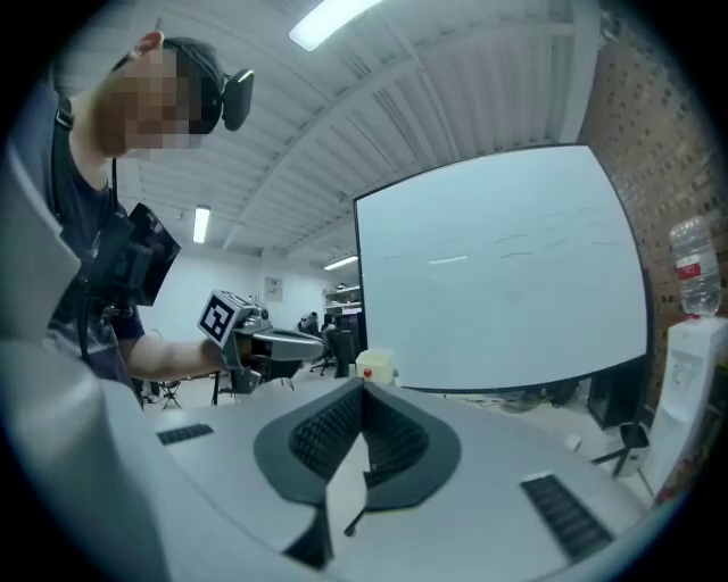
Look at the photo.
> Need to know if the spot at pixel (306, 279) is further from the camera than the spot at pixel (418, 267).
Yep.
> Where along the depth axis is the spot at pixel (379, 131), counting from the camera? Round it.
145 cm.
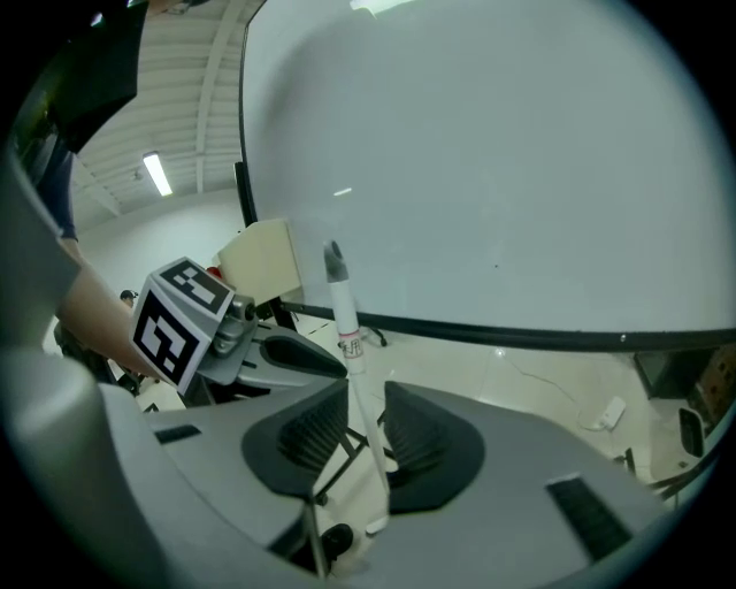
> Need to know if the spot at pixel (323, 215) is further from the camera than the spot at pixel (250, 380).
Yep.
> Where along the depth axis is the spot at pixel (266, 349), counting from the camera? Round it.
15 cm.
